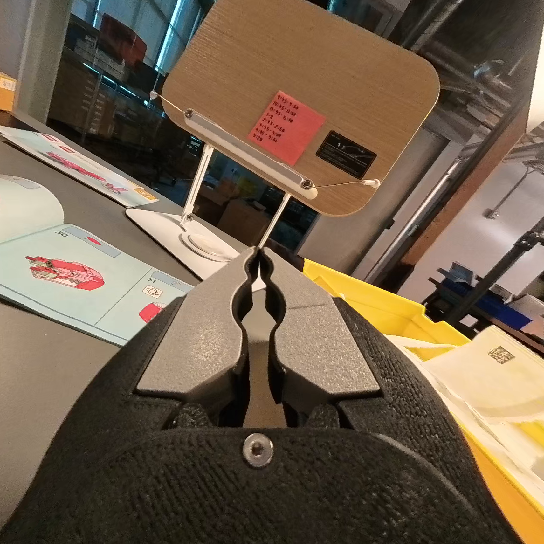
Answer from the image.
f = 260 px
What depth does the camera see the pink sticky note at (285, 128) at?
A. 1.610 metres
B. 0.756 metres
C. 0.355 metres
C
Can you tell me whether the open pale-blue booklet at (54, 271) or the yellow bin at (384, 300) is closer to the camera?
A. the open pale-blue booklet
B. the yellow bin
A
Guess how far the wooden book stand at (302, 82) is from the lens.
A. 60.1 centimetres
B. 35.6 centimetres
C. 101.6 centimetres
B
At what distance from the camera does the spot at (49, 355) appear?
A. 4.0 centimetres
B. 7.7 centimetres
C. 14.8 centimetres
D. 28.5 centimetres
C
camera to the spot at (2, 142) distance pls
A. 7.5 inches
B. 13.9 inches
B
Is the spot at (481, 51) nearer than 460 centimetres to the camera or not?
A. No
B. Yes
B
